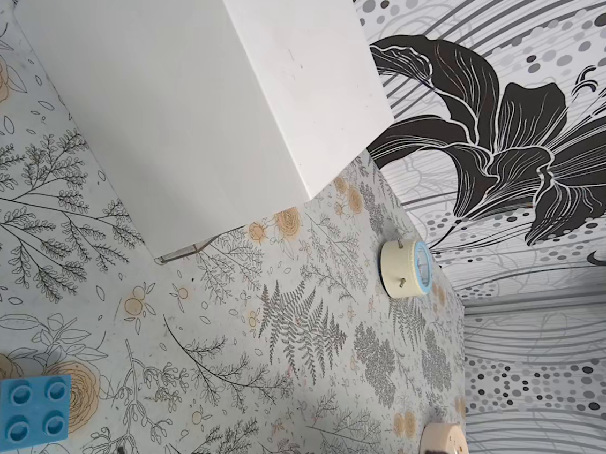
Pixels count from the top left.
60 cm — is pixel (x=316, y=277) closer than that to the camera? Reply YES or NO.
YES
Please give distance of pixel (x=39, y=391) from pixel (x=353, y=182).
About 46.4 cm
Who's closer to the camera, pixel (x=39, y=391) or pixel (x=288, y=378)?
Pixel (x=39, y=391)
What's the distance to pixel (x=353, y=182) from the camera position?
About 55.9 cm
